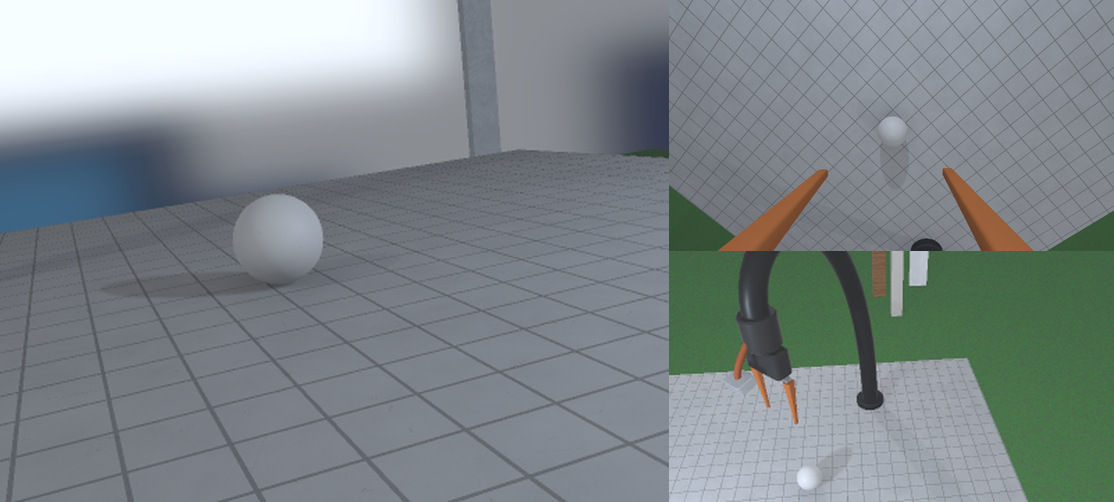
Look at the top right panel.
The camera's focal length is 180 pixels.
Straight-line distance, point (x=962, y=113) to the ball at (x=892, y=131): 17.4 cm.
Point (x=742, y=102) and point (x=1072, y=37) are 74.3 cm apart.
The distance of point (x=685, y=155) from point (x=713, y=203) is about 14.9 cm.
